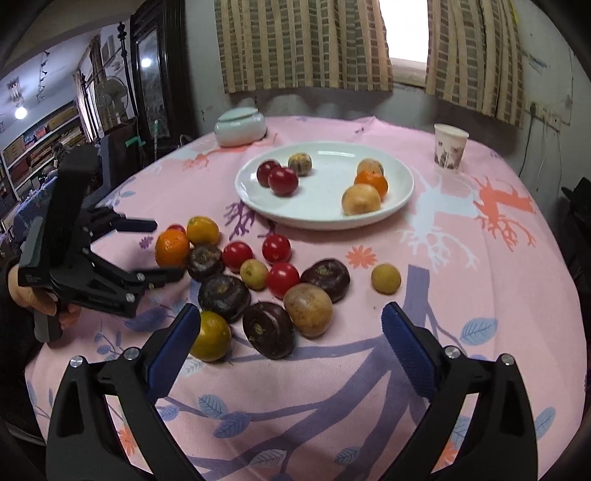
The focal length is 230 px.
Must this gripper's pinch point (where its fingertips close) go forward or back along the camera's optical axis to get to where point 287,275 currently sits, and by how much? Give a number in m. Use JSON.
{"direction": "forward", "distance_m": 0.057}

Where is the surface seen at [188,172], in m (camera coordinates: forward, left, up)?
(0.428, 0.218, 0.146)

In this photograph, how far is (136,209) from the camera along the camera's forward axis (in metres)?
0.343

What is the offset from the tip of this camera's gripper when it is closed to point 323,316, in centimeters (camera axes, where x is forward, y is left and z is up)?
(1.8, -2.0, -1.4)

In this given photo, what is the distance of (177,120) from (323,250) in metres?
1.499

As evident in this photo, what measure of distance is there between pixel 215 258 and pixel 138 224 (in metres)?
0.108

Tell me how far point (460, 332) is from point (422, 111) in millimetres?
1010

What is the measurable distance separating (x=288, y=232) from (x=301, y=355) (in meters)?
0.142

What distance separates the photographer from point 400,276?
181 mm

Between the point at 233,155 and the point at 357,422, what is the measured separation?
50.6 cm

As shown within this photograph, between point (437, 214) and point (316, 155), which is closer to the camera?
point (437, 214)

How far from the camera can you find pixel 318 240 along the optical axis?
0.245m

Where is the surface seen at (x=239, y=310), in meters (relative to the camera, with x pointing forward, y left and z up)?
(0.175, 0.042, -0.056)

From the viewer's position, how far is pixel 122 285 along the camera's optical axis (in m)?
0.135

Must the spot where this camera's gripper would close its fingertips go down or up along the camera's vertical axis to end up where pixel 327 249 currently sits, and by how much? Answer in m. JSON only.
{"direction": "up", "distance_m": 0.028}

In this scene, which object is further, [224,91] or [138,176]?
[224,91]

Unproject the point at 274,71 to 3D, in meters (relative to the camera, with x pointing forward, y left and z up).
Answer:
(0.934, 0.094, 0.874)

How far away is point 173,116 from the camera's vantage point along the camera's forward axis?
117.9cm

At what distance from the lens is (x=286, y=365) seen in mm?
150

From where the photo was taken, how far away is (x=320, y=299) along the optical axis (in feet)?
0.496

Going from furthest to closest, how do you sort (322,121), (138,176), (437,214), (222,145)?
(322,121), (222,145), (138,176), (437,214)

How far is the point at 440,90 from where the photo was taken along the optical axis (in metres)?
0.599

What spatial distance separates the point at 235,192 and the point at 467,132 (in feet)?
3.398

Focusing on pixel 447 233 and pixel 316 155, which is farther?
pixel 316 155

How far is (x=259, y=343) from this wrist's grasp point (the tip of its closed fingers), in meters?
0.047

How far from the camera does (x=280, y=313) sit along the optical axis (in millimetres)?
150

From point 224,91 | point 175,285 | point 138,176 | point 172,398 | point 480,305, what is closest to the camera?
point 172,398
